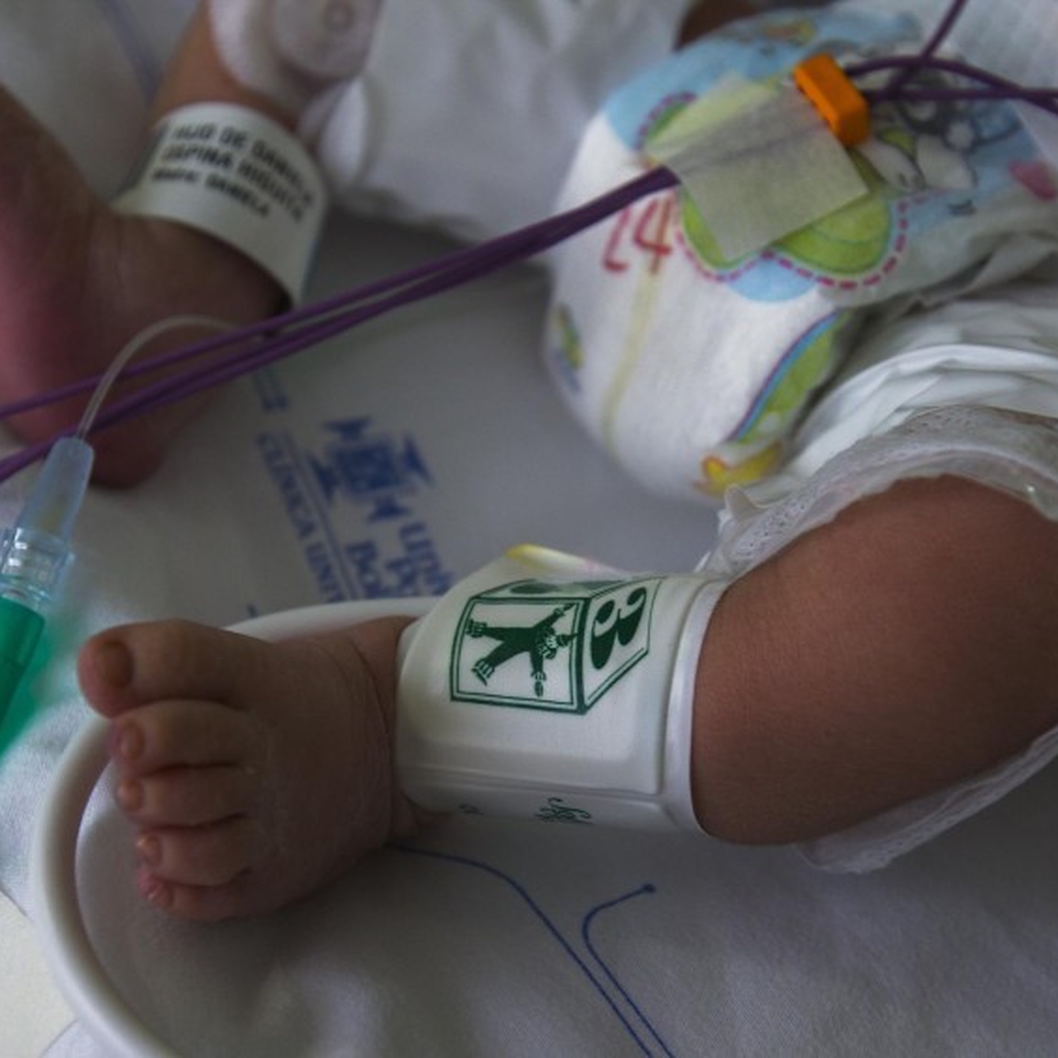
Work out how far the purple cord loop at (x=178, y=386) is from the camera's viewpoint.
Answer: Approx. 33 cm
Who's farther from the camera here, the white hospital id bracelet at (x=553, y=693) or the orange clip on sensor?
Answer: The orange clip on sensor
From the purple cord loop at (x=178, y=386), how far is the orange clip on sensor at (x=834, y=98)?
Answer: Approx. 10 cm
